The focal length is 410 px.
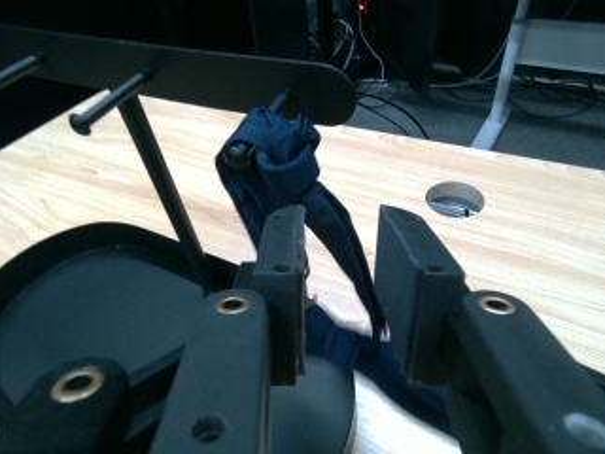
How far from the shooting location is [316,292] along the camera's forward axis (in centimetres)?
30.6

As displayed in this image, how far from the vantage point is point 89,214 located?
410 mm

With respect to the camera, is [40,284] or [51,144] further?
[51,144]

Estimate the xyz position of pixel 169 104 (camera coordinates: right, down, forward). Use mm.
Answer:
(-183, -168, 566)

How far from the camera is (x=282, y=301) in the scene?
2.98 inches

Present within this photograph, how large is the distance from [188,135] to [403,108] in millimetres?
1406

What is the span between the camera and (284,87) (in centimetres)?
14.9

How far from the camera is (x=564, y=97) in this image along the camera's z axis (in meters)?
1.647

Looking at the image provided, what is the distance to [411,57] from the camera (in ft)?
5.130

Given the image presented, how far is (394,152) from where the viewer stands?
0.423 meters

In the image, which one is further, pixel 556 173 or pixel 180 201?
pixel 556 173

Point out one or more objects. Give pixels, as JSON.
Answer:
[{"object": "dark blue cloth band", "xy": [280, 157]}]

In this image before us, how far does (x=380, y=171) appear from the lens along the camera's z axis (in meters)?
0.403

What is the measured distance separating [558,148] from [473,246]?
1365mm

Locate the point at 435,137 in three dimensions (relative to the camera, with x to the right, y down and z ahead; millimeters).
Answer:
(504, -340, 1547)

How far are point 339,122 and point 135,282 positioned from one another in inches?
9.77

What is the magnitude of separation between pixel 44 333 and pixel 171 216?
14.8 centimetres

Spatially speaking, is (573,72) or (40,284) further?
(573,72)
